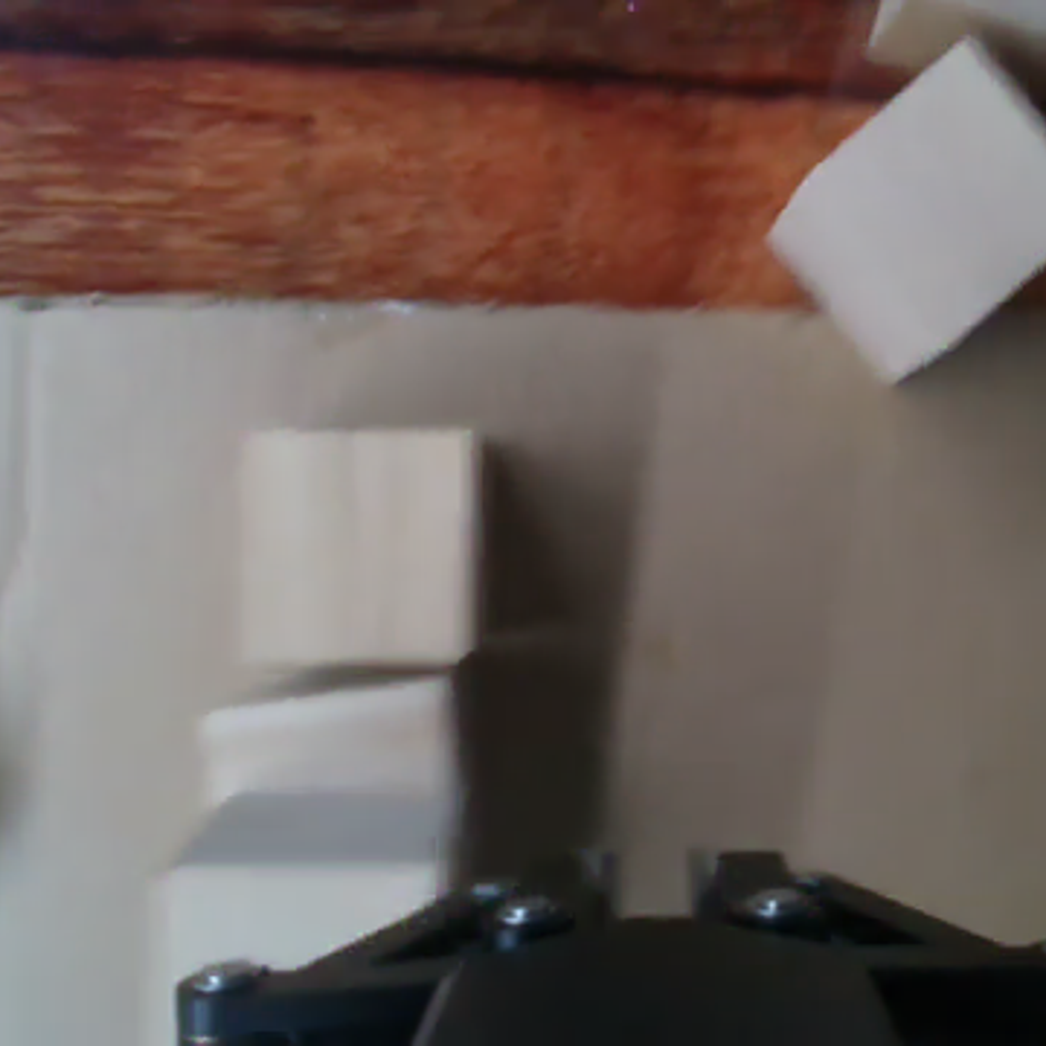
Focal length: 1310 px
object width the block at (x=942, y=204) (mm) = 85
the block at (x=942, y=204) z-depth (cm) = 36.3
